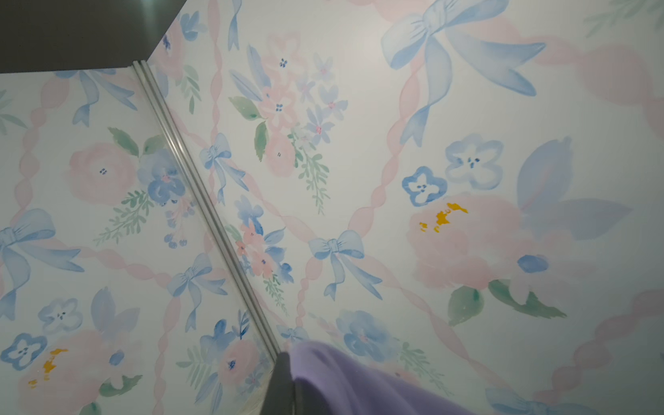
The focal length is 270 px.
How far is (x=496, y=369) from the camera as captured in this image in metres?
0.49

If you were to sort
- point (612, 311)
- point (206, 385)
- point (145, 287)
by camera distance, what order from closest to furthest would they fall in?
point (612, 311) < point (145, 287) < point (206, 385)

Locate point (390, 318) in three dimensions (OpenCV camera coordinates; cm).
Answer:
(11.7, 21.7, 58.0)

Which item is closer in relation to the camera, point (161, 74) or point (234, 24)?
point (234, 24)

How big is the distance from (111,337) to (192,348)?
210 millimetres

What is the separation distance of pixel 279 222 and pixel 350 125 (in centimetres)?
29.7

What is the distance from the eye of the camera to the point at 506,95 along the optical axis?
1.152 ft

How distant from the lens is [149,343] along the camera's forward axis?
61.6 centimetres

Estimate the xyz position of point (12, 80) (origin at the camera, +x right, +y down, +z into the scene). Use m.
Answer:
(-0.656, -0.247, 0.468)

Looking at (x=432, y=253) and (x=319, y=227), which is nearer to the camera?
(x=432, y=253)

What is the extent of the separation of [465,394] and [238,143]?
679 mm

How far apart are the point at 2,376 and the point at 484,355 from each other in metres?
0.87

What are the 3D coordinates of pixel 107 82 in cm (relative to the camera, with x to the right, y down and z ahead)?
(-56.8, -29.9, 61.4)

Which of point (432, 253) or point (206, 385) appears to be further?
point (206, 385)

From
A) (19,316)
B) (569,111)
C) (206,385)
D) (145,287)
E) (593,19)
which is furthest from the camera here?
(206,385)

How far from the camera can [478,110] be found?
37.1cm

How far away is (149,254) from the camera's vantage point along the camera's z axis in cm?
64.2

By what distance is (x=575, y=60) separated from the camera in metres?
0.31

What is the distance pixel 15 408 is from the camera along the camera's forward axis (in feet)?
1.37

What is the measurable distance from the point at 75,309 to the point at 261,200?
1.511 ft

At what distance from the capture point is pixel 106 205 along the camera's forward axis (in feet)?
1.89

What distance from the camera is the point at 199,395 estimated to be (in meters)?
0.70

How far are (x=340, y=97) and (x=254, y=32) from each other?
0.21m
